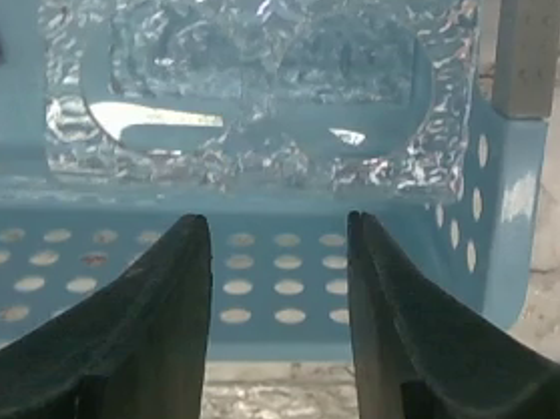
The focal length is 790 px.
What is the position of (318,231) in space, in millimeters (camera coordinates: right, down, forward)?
(13, 7, 264)

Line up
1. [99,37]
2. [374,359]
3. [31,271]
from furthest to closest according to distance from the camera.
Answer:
[31,271] > [99,37] > [374,359]

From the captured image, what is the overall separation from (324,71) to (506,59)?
0.044 meters

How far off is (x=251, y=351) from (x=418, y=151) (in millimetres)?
67

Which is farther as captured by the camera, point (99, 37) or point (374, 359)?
point (99, 37)

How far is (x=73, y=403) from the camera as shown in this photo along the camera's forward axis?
0.228 feet

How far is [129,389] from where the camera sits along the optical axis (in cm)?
8.7

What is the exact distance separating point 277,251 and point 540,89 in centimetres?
10.2

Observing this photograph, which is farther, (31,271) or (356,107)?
(31,271)

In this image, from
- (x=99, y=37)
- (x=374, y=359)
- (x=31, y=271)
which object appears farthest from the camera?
(x=31, y=271)

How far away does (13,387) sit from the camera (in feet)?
0.247

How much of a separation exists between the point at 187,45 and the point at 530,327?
0.188m

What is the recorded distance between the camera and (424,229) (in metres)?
0.255

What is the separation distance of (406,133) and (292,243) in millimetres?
77

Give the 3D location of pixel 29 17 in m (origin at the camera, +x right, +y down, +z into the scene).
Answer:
(-0.082, -0.063, 0.255)

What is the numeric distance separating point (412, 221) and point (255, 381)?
91 millimetres

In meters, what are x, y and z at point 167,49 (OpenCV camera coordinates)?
(-0.025, -0.036, 0.176)

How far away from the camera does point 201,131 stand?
0.605 feet

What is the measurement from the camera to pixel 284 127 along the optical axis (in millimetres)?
187

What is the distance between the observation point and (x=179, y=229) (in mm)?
136

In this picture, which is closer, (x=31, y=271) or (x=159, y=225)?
(x=31, y=271)

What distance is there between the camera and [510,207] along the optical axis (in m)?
0.191

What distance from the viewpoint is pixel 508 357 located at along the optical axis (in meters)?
0.081
